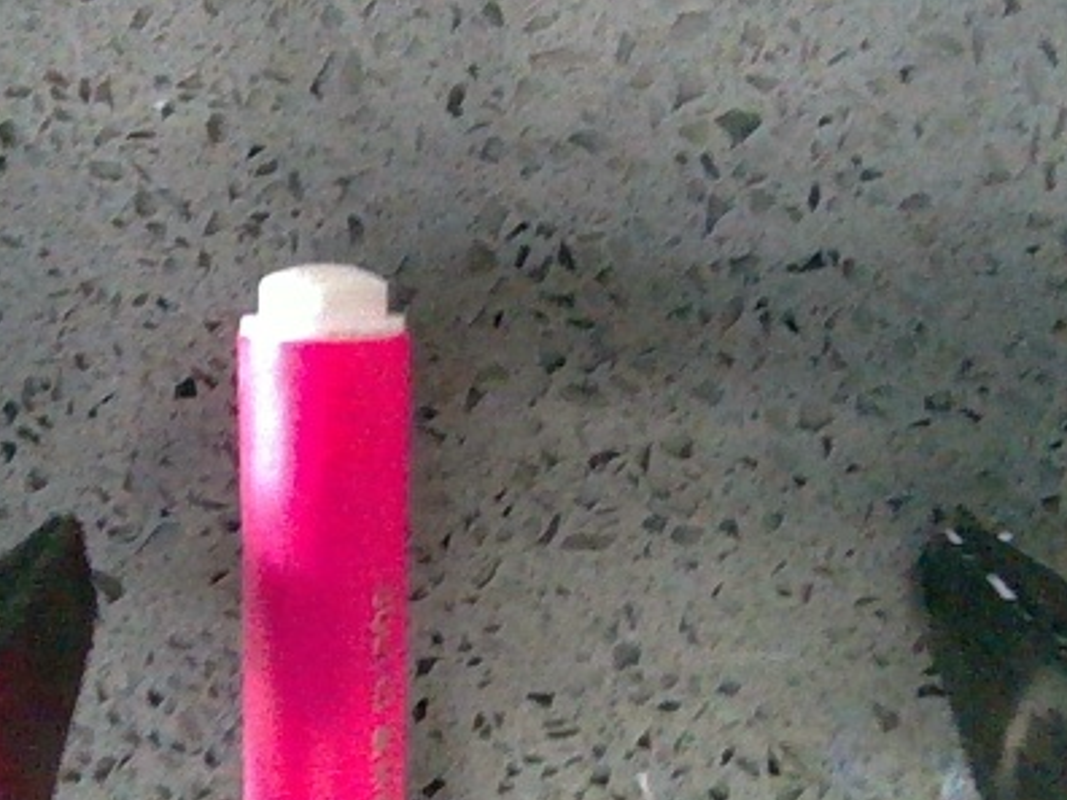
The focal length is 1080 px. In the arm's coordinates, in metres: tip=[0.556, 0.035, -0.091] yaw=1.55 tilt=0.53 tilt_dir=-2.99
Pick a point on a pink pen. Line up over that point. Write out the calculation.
Pink pen: pixel (327, 408)
Where the gripper would land: (486, 539)
Offset right in the image ≈ -0.014 m
Offset up in the image ≈ 0.014 m
Image right, in the arm's axes = (cos(yaw), sin(yaw)) = (cos(1.55), sin(1.55)) = (0.021, 1.000)
Image up, in the arm's axes = (-sin(yaw), cos(yaw)) = (-1.000, 0.021)
Move = offset right * image right + offset up * image up = -0.014 * (0.021, 1.000) + 0.014 * (-1.000, 0.021) = (-0.014, -0.014) m
Goal = tip + move = (0.556, 0.035) + (-0.014, -0.014) = (0.542, 0.021) m
Distance to move = sqrt((-0.014)^2 + (-0.014)^2) = 0.01980 m
Already lined up (within 0.02 m)? 0.01980 < 0.02, so yes
